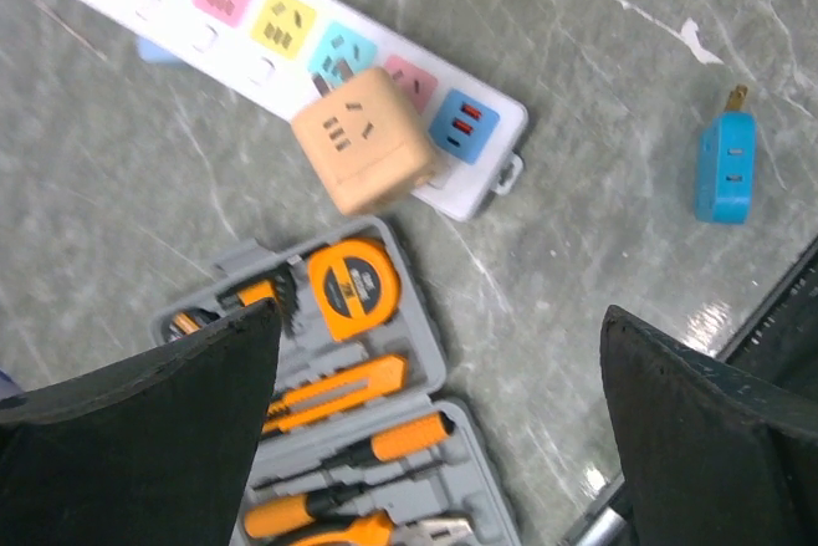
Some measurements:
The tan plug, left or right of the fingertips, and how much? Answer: That's 41 mm left.
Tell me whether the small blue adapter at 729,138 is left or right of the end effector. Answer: Right, no doubt.
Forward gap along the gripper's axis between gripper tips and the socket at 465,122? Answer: 178 mm more.
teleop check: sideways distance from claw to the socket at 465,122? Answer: For the socket at 465,122: 6 mm right.
